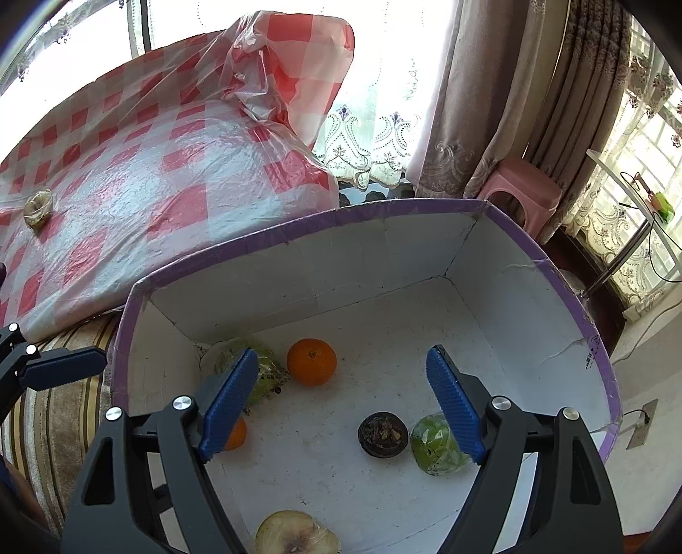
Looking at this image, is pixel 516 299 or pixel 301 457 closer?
pixel 301 457

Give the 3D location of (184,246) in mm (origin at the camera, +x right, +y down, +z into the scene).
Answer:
(-113, -25, 161)

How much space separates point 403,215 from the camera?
0.656ft

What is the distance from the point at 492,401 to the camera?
0.07 m

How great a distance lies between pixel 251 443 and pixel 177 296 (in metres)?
0.14

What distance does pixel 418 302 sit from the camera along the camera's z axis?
275 mm

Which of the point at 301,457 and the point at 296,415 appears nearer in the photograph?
the point at 301,457

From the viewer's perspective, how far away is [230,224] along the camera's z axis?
17.5 cm

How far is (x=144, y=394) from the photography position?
0.12 meters

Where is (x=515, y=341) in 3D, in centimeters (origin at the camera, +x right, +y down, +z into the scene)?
(17.2, 5.8, 21.7)

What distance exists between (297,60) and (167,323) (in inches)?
13.10

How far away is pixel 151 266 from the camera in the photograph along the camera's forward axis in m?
0.15

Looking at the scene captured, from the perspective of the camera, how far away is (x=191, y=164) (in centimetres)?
22.7

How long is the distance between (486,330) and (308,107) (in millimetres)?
359

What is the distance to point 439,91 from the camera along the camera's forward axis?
697 mm

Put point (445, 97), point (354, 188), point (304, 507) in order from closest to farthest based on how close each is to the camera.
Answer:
1. point (304, 507)
2. point (445, 97)
3. point (354, 188)

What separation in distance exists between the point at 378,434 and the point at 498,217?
21.0 centimetres

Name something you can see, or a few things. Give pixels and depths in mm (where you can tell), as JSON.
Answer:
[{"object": "wrapped green fruit", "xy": [264, 375]}, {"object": "pale halved fruit", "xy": [294, 535]}, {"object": "dark dried fruit", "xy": [382, 434], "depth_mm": 180}, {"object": "checked tablecloth", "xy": [141, 171], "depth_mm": 227}, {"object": "purple-rimmed box", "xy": [567, 294], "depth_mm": 159}]
